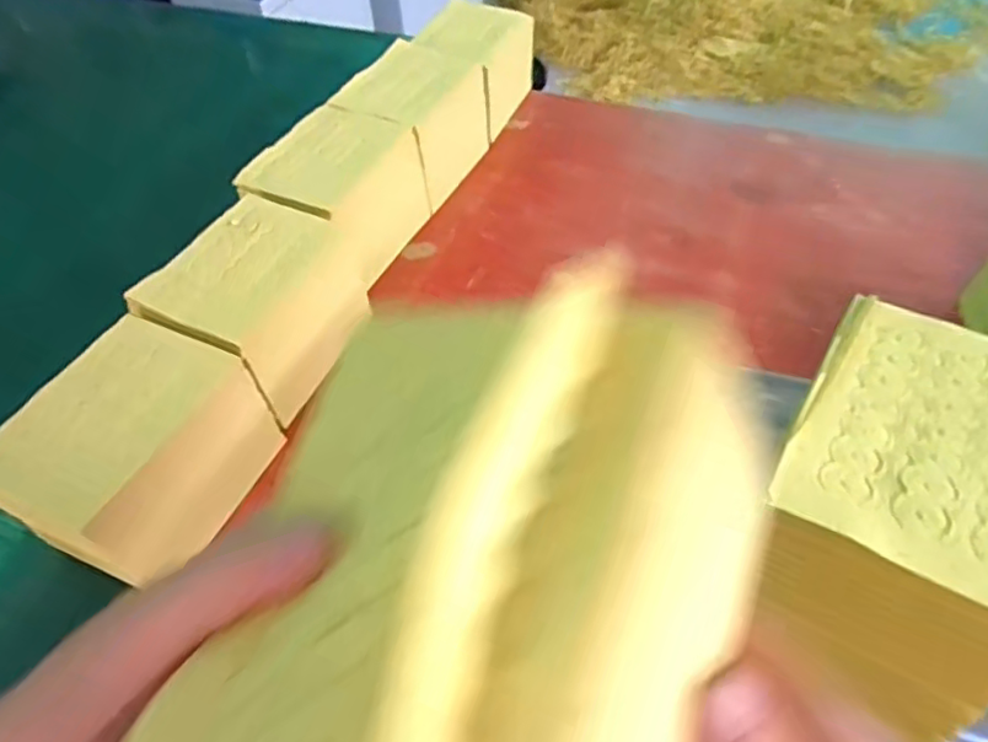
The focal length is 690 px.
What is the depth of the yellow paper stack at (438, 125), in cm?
84.4
